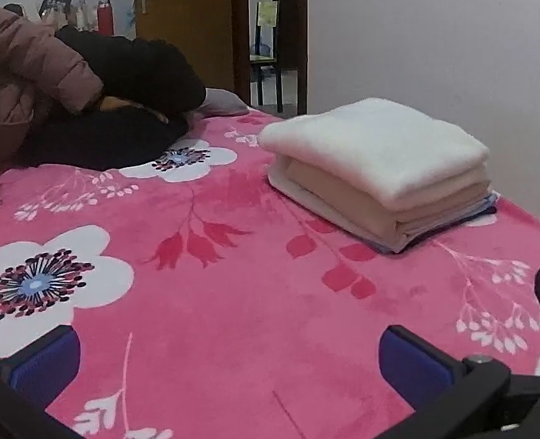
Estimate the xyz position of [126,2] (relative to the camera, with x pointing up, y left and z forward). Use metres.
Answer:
(1.116, 0.713, 2.118)

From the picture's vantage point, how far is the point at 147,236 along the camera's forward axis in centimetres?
61.0

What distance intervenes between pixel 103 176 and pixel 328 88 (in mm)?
1502

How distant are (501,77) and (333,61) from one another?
0.858 metres

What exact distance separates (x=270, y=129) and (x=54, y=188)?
384mm

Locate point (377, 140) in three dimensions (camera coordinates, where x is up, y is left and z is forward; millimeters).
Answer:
(107, -146, 615)

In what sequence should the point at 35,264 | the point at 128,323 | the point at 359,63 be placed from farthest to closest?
the point at 359,63, the point at 35,264, the point at 128,323

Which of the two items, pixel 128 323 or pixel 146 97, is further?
pixel 146 97

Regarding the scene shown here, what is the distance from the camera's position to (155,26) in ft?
7.128

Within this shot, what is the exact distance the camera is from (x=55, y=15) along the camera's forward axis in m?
1.962

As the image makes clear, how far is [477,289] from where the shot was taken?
19.13 inches

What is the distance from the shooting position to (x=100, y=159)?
2.759ft

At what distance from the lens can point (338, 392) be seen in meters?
0.362

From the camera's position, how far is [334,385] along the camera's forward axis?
0.370 meters

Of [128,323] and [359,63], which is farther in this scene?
[359,63]

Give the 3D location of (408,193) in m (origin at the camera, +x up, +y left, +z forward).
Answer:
(0.031, -0.168, 0.544)

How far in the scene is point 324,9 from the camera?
1941mm

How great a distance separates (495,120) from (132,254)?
1279mm

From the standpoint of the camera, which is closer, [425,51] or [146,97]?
[146,97]

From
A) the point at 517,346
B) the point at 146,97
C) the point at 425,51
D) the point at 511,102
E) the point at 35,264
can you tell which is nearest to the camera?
the point at 517,346

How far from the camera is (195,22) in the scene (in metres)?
2.383

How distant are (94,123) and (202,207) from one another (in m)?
0.326

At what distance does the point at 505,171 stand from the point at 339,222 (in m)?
1.031
